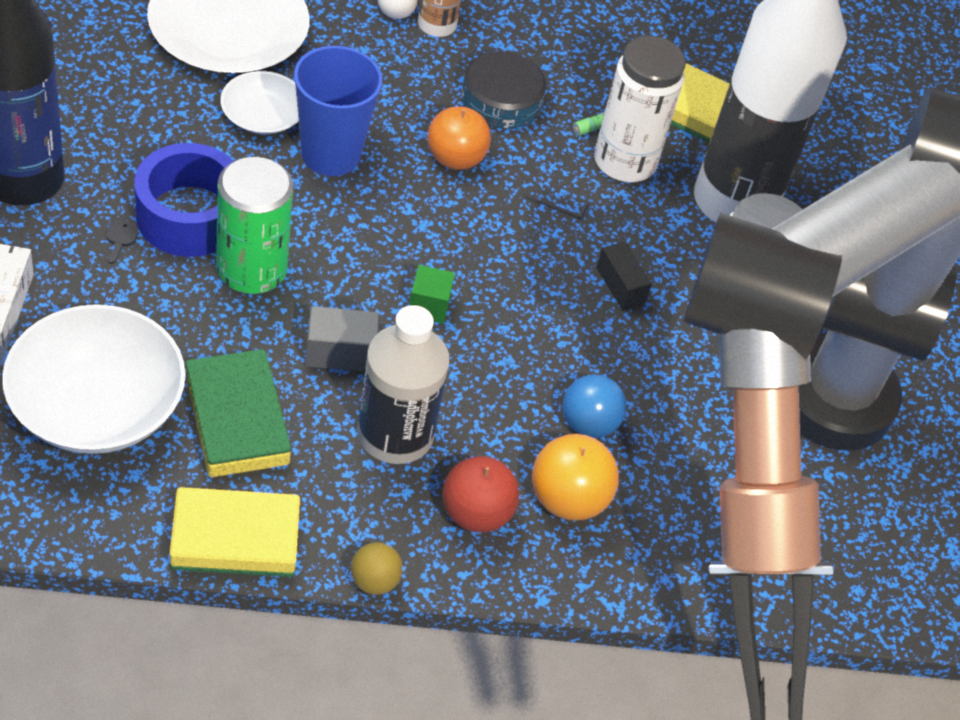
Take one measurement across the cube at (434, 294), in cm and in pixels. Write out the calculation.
Physical span: about 3.5 cm
Opposite edges: (412, 289), (449, 298)
Span in pixels = sqrt((449 - 412)^2 + (298 - 289)^2) = 38 px
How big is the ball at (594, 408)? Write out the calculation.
Physical span: about 5.5 cm
Opposite edges: (594, 375), (594, 437)
Span in pixels = 437 - 375 = 62 px
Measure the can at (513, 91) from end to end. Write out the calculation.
Physical span: about 8.3 cm
Opposite edges: (464, 80), (543, 99)
Span in pixels = sqrt((543 - 464)^2 + (99 - 80)^2) = 81 px
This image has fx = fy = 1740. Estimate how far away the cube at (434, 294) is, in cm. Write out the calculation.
Depth = focal length * physical span / span in pixels = 1740 * 3.5 / 38 = 160.3 cm
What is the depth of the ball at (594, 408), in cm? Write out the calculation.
Depth = focal length * physical span / span in pixels = 1740 * 5.5 / 62 = 154.4 cm
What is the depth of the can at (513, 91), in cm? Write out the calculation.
Depth = focal length * physical span / span in pixels = 1740 * 8.3 / 81 = 178.3 cm
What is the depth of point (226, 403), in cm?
151.2
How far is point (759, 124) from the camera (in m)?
1.639
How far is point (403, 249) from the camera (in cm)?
167.8
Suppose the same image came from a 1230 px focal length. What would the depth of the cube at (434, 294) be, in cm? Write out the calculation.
Depth = focal length * physical span / span in pixels = 1230 * 3.5 / 38 = 113.3 cm
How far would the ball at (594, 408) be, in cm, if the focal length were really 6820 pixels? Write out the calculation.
Depth = focal length * physical span / span in pixels = 6820 * 5.5 / 62 = 605.0 cm
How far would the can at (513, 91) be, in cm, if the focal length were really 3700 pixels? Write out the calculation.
Depth = focal length * physical span / span in pixels = 3700 * 8.3 / 81 = 379.1 cm
